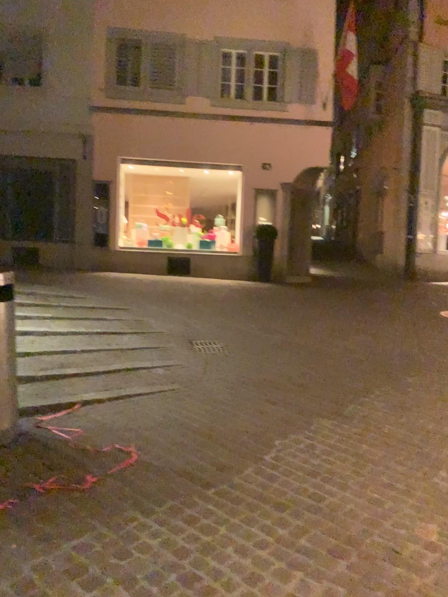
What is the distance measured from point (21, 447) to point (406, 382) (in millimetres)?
3381

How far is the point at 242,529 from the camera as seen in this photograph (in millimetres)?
2533

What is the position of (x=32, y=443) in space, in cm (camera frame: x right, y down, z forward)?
(-132, 105, 345)

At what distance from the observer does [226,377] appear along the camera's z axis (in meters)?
4.84

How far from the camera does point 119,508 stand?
272 centimetres

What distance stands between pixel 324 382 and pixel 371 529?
2256 mm

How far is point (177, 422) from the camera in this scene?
3.85 metres

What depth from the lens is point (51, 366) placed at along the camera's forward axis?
4.76 metres

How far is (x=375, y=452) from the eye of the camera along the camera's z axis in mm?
3371

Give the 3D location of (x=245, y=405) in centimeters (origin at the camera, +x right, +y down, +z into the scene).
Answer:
(18, 96, 419)

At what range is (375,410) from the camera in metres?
4.09

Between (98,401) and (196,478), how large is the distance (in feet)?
4.84

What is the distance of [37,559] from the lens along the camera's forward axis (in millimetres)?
2328

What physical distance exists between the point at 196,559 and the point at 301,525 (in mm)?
593

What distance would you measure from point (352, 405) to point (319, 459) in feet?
3.38

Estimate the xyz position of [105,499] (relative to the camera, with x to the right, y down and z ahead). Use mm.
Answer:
(-668, 1173, 2814)

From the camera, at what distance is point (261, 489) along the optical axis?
290 centimetres
